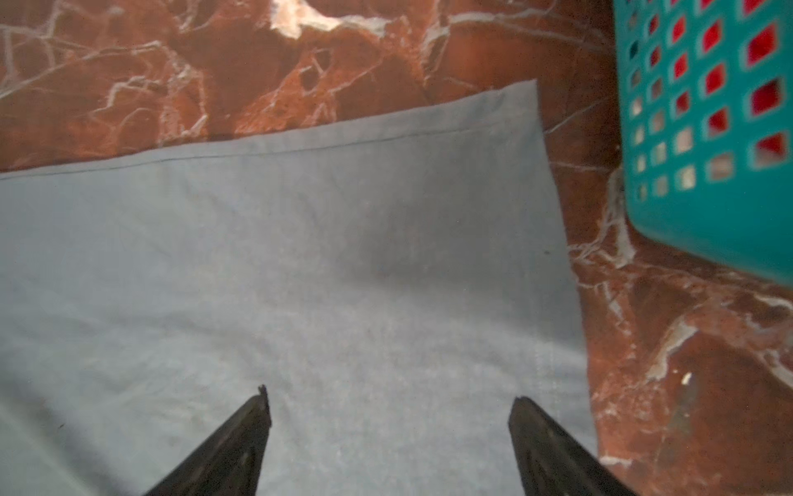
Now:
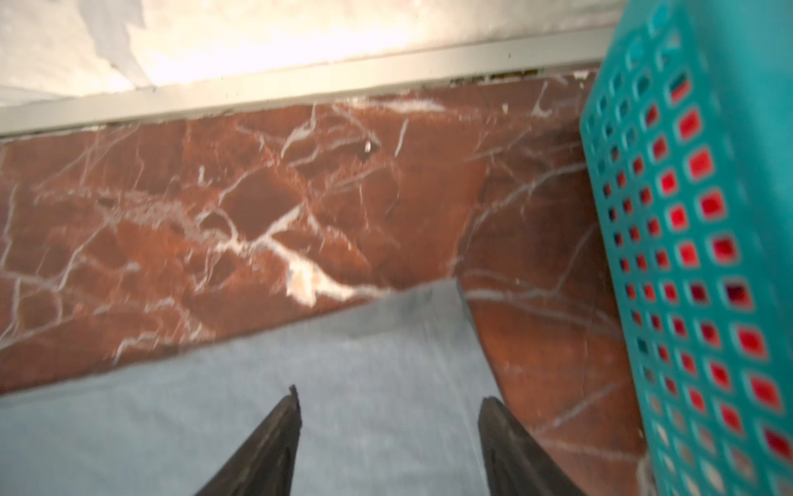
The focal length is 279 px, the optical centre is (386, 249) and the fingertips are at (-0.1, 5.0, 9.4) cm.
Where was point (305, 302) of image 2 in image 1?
[289, 34]
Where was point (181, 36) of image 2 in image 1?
out of view
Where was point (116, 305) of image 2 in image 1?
[104, 50]
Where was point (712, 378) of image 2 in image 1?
out of view
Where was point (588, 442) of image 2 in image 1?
[563, 157]
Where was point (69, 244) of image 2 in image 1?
out of view
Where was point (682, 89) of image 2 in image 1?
out of view
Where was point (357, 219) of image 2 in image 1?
out of view
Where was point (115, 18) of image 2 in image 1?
out of view
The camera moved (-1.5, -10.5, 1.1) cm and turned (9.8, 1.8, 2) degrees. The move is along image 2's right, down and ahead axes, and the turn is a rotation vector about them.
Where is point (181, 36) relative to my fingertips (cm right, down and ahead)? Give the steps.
Same point in image 1: out of view, so can't triangulate
Depth ≈ 17.3 cm
Right of the camera ≈ -12.7 cm
Down from the camera ≈ -12.4 cm
From the fingertips = (right, down, depth) - fingertips = (-12.7, -12.4, 17.3) - (-0.1, 5.0, 9.4) = (-12.6, -17.4, 7.9) cm
Is that point where the fingertips would close? no
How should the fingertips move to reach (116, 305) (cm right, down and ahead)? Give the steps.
Same point in image 1: (104, 50)
Lens distortion: small, but non-square pixels can throw off triangulation
Depth ≈ 16.3 cm
Right of the camera ≈ -15.8 cm
Down from the camera ≈ 3.0 cm
From the fingertips = (right, down, depth) - fingertips = (-15.8, 3.0, 16.3) - (-0.1, 5.0, 9.4) = (-15.7, -2.0, 6.9) cm
Is that point where the fingertips would close? no
